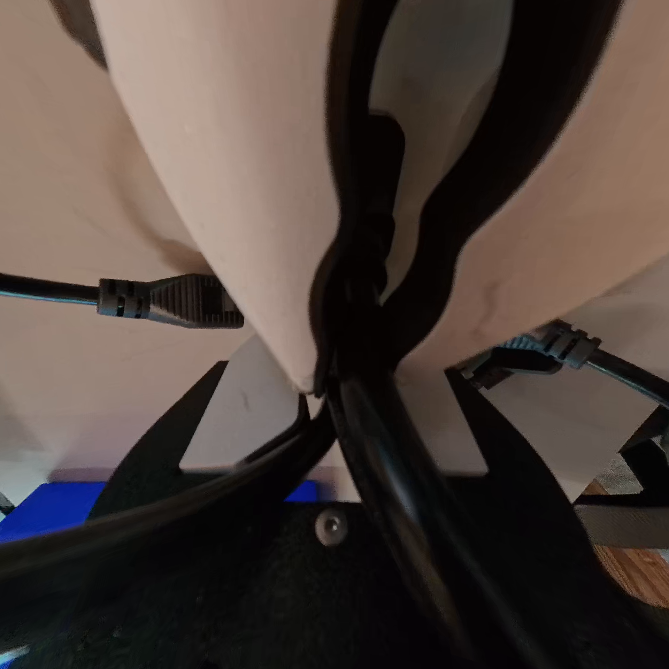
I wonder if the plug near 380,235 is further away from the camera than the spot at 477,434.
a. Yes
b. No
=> a
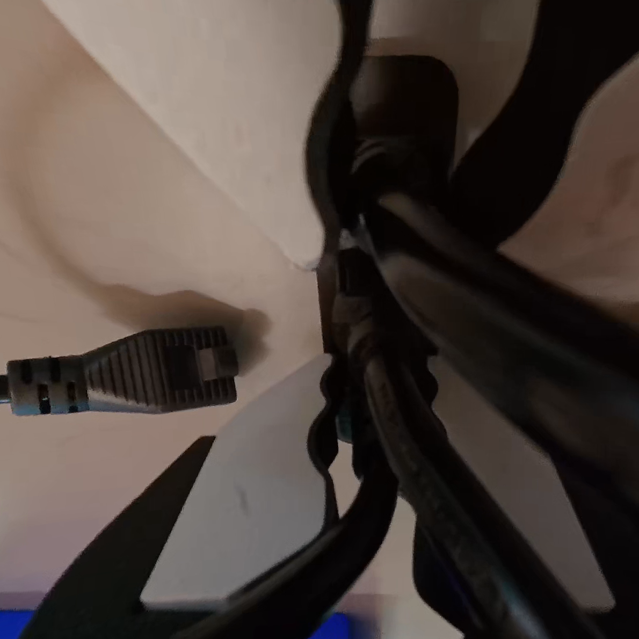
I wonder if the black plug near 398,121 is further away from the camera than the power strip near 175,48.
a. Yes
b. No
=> a
